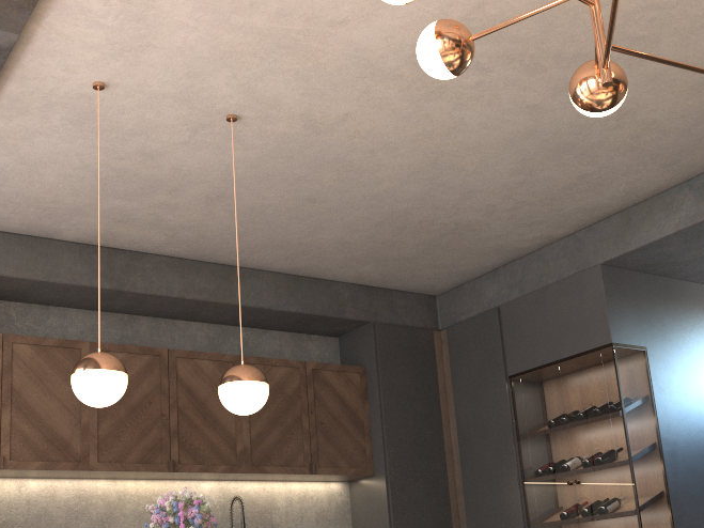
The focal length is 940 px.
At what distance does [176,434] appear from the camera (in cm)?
636

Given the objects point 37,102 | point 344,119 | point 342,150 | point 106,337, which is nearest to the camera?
point 37,102

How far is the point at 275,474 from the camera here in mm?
6688

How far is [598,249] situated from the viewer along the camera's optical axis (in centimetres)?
659

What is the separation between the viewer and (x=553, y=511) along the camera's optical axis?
6.57 metres

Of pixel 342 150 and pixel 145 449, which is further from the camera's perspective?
pixel 145 449

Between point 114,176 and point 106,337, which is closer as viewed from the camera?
point 114,176

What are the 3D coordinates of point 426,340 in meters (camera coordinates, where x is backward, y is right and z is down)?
(-7.72, 0.61, 0.63)

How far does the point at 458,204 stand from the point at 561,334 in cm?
133

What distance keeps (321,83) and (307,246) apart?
216 centimetres

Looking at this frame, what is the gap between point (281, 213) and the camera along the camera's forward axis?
6073mm

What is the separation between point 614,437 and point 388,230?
2049mm

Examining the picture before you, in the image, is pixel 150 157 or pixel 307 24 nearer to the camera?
pixel 307 24

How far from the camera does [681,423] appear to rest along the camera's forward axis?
21.4 feet

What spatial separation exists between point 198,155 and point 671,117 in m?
2.58

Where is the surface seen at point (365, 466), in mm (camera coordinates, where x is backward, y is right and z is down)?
(-7164, 108, 1556)

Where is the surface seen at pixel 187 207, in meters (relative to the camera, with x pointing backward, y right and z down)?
(-5.88, -1.02, -0.35)

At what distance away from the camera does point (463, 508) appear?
730cm

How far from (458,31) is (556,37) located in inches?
58.1

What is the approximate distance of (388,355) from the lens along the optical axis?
7.44 meters

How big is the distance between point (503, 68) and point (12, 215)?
3.10 m

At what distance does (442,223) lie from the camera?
6457 mm

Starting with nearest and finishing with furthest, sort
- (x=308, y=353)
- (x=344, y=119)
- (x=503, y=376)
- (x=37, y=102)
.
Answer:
1. (x=37, y=102)
2. (x=344, y=119)
3. (x=503, y=376)
4. (x=308, y=353)
